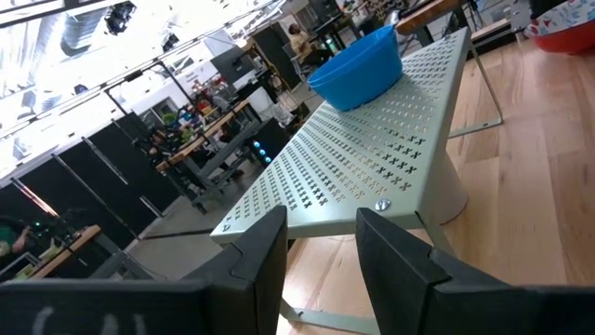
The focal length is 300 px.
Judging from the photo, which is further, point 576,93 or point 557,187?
point 576,93

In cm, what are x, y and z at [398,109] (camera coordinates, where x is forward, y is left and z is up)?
(28.4, -9.3, 5.7)

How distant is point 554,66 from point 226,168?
12.569 ft

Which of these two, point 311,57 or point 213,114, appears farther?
point 311,57

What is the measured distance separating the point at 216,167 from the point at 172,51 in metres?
1.772

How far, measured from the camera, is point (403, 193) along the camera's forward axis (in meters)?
0.176

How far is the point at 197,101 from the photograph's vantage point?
12.206ft

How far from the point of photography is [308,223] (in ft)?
0.690

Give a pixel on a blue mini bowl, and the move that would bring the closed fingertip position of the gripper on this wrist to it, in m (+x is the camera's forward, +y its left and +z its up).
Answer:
(358,69), offset (0.217, -0.054, 0.128)

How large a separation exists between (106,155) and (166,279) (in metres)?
2.253

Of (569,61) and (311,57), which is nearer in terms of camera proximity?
(569,61)

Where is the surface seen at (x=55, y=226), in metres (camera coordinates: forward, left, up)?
(2.281, 1.871, -0.433)

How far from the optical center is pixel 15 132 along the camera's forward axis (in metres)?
3.436

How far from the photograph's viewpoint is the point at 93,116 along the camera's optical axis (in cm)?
389.1

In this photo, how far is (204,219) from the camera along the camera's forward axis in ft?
11.904

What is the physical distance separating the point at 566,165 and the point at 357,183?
230mm

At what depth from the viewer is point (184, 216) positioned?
4.274 m

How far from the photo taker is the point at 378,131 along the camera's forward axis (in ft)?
0.880
